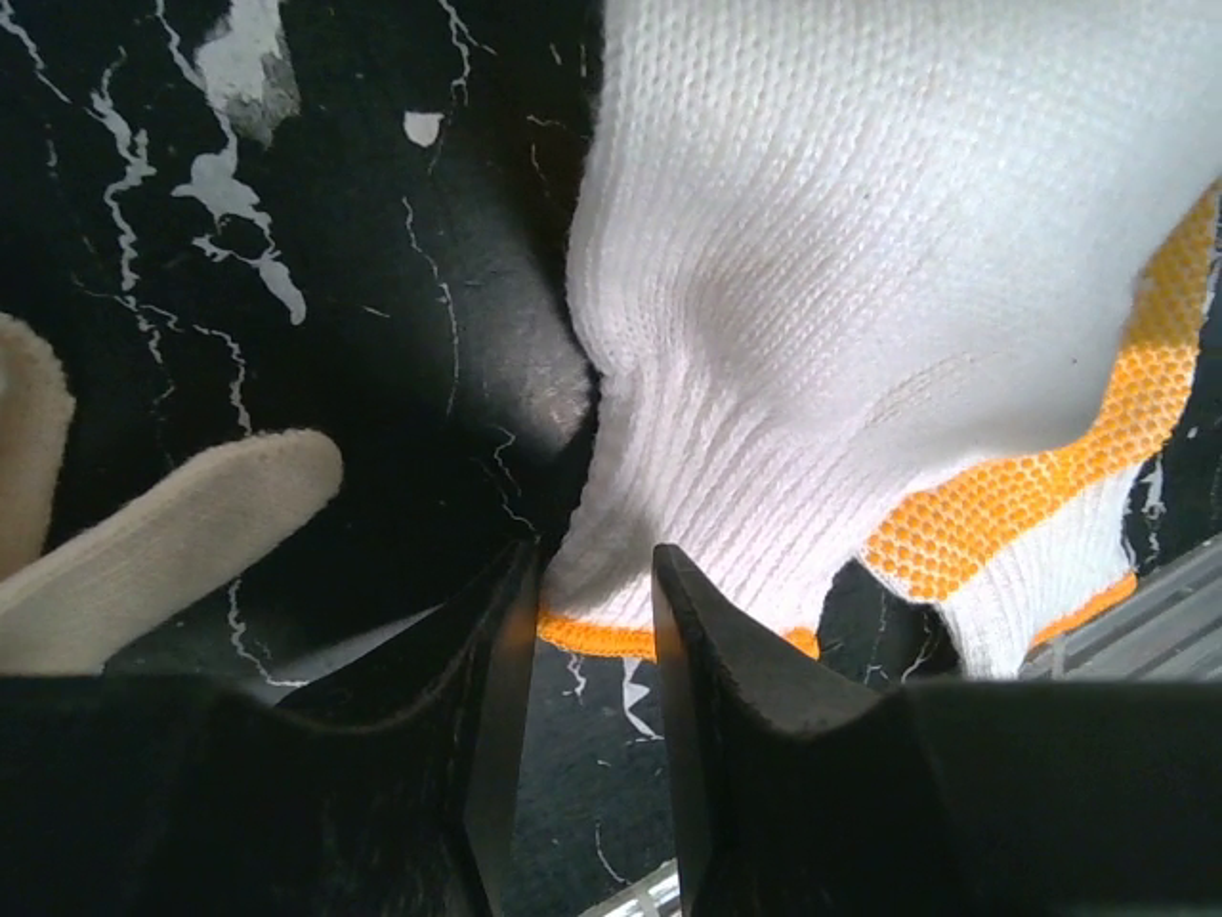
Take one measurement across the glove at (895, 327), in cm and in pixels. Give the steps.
Real size ≈ 9.7 cm
Endpoints: (575, 327), (1123, 327)
Size in the image = 1123 - 575 = 548 px
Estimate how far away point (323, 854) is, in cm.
4.7
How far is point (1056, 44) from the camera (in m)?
0.09
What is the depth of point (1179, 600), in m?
0.27
